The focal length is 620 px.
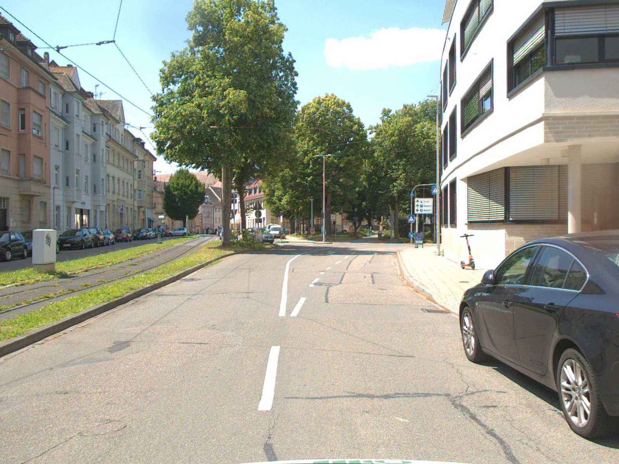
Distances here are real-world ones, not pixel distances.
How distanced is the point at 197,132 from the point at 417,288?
24989 millimetres

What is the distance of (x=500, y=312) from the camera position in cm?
649

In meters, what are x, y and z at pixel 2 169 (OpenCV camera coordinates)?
(-20.59, -4.00, 42.52)

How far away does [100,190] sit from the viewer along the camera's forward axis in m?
70.2

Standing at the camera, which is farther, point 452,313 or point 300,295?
point 300,295

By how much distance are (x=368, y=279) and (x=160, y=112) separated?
2423cm

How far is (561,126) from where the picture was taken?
47.0 ft

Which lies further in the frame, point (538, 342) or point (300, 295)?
point (300, 295)

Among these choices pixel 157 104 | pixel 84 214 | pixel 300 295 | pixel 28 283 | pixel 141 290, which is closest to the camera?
pixel 300 295

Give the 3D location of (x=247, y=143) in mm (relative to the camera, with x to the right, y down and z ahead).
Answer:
(-4096, -5553, 41173)

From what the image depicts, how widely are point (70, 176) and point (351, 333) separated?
54.5 metres

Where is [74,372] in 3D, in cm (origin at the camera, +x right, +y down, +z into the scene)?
(-263, 150, 709)

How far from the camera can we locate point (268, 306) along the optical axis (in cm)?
1280

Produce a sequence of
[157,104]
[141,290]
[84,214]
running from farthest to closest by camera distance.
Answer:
[84,214]
[157,104]
[141,290]

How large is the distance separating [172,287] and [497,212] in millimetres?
11193

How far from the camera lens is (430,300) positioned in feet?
47.4

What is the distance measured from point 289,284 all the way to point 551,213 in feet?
28.6

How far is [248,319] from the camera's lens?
10.8 metres

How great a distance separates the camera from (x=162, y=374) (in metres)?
6.79

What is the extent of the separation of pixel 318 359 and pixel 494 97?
1397 cm

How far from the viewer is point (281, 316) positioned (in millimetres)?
11182

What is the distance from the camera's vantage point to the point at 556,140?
47.2ft

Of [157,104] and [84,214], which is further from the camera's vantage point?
[84,214]
